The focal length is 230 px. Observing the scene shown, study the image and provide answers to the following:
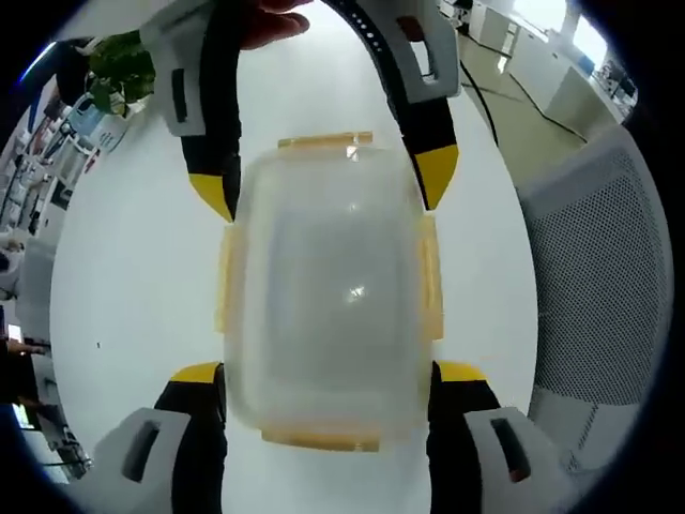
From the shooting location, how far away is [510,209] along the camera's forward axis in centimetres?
18.0

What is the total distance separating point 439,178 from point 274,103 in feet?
0.913

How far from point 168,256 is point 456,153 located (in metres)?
0.286

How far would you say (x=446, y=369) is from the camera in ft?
0.276

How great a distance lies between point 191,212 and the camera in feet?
0.729

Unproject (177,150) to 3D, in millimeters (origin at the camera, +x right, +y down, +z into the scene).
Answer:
(-256, -173, 263)

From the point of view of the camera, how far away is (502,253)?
0.170 m

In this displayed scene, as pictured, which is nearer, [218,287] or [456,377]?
[456,377]

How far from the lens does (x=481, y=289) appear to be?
16.6cm

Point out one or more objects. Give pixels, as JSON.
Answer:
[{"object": "green plant", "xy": [118, 64]}, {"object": "grey mesh chair", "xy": [599, 278]}, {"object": "white table", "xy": [128, 268]}, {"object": "clear plastic container", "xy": [326, 284]}]

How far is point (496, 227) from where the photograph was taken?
177 mm

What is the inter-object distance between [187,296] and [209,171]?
164 millimetres

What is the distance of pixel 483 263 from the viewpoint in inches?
6.72

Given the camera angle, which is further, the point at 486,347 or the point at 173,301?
the point at 173,301

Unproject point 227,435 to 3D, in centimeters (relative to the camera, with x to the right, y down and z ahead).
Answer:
(-11.1, 17.7, 15.5)

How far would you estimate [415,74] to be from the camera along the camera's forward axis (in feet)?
0.177

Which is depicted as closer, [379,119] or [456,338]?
[456,338]

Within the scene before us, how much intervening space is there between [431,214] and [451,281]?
0.061 metres
